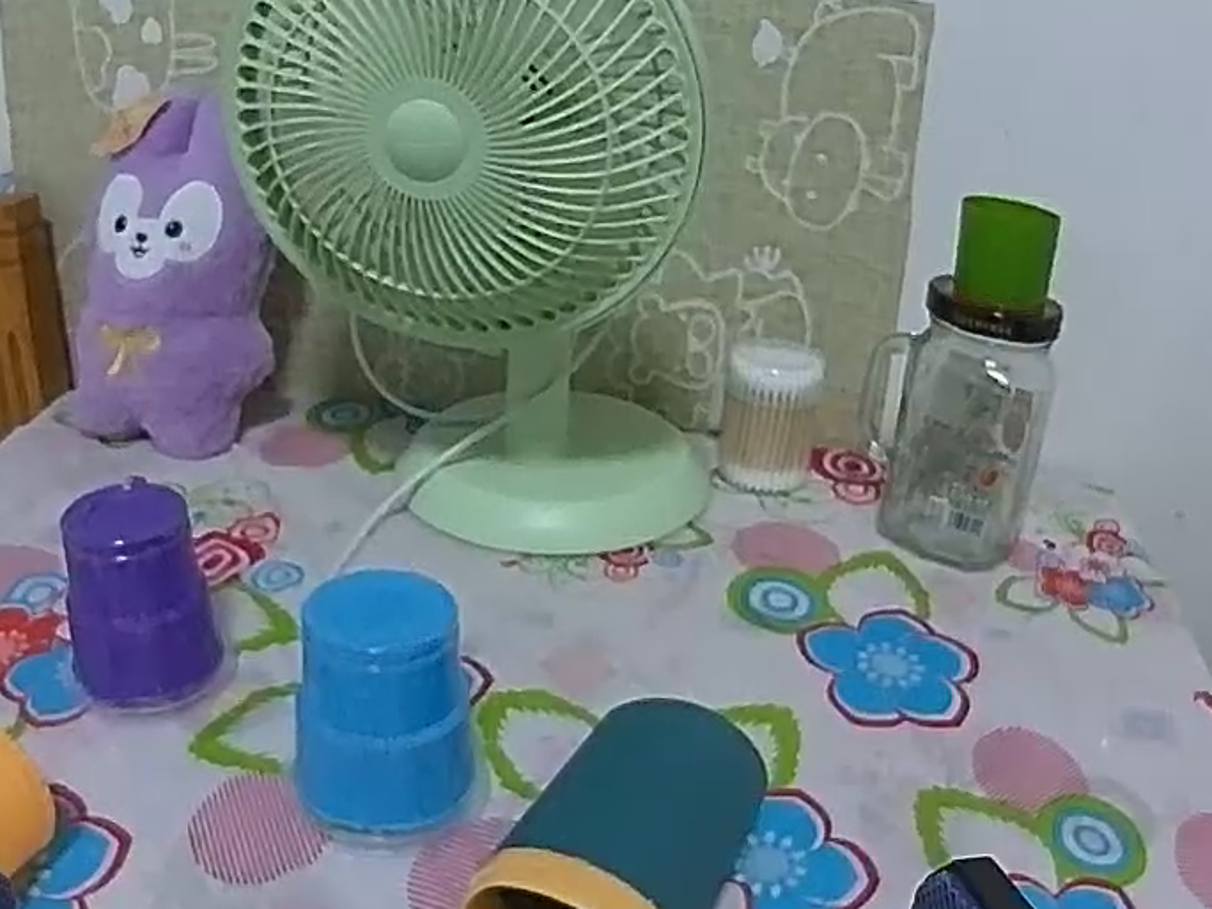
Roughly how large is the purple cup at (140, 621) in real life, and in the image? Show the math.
Real size ≈ 9.5 cm
Opposite edges: (101, 486), (165, 707)
Size in the image = sqrt((165 - 101)^2 + (707 - 486)^2) = 230 px
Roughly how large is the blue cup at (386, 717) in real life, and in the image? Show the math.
Real size ≈ 9.2 cm
Opposite edges: (377, 834), (398, 569)
Size in the image = sqrt((398 - 377)^2 + (834 - 569)^2) = 266 px
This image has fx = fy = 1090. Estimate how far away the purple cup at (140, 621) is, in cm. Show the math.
Distance from the camera = focal length * real size / size in the image = 1090 * 9.5 / 230 = 45.0 cm
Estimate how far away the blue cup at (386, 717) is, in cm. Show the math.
Distance from the camera = focal length * real size / size in the image = 1090 * 9.2 / 266 = 37.7 cm
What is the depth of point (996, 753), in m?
0.412
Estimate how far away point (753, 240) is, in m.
0.619
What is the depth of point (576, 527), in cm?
55.3
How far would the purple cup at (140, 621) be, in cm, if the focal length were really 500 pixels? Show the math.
Distance from the camera = focal length * real size / size in the image = 500 * 9.5 / 230 = 20.7 cm
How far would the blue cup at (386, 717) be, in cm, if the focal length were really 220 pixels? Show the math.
Distance from the camera = focal length * real size / size in the image = 220 * 9.2 / 266 = 7.6 cm
